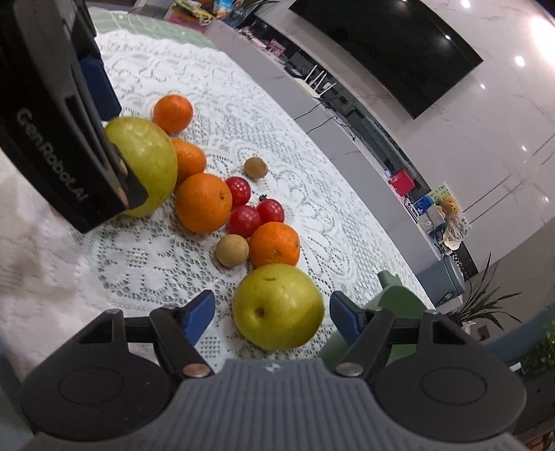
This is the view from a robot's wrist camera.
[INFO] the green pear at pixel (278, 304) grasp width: 5.9 centimetres
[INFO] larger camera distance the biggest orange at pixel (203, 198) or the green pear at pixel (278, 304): the biggest orange
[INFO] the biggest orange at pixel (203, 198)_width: 4.4 centimetres
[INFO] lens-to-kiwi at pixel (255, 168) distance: 29.1 centimetres
